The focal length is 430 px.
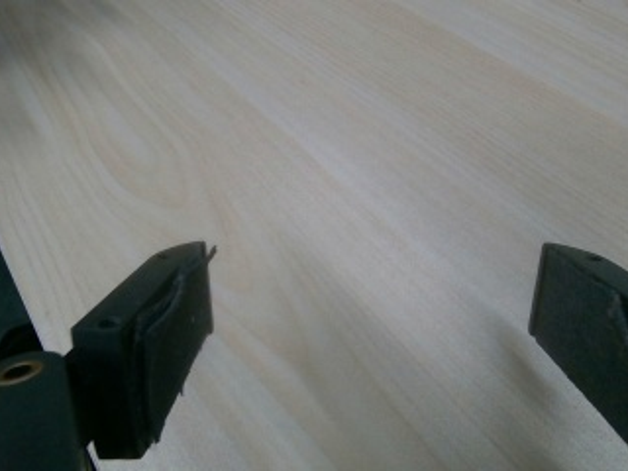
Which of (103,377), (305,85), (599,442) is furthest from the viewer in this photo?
(305,85)

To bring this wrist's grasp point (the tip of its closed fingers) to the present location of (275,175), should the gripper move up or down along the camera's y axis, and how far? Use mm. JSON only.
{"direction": "up", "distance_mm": 28}

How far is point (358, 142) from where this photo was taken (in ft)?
0.510

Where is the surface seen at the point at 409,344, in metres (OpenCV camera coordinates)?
(0.027, 0.031, 0.119)

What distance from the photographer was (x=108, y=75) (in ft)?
0.659

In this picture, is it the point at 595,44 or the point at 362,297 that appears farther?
the point at 595,44

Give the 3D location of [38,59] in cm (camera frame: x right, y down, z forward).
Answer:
(-13.7, -8.8, 21.7)

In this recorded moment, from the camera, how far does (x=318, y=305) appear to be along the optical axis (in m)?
0.130

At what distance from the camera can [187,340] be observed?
83 millimetres

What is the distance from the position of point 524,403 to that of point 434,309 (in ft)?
0.108

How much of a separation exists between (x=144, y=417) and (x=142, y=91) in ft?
0.535

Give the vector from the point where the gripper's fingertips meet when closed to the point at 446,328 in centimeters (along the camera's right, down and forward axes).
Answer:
(2.4, 2.0, 0.7)

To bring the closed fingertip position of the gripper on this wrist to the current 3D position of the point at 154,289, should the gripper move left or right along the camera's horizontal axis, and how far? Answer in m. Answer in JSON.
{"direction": "left", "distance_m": 0.040}

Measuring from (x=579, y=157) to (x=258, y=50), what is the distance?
137 millimetres

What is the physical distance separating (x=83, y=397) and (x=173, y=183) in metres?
0.110

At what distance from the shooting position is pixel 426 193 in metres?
0.140

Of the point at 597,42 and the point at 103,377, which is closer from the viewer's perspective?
the point at 103,377

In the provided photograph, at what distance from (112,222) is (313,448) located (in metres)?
0.107

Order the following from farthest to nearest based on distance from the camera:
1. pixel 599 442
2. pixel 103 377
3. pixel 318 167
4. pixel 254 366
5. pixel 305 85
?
pixel 305 85 > pixel 318 167 > pixel 254 366 > pixel 599 442 > pixel 103 377

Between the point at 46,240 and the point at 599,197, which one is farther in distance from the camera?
the point at 46,240

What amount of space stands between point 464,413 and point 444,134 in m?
0.092

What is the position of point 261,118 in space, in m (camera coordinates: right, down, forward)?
(-0.020, -0.046, 0.170)

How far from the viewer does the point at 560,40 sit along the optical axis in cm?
16.0

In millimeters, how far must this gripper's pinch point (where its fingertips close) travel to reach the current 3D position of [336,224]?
32

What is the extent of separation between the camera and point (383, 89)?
0.165 metres

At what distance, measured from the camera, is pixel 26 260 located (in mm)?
159

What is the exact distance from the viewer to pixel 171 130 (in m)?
0.176
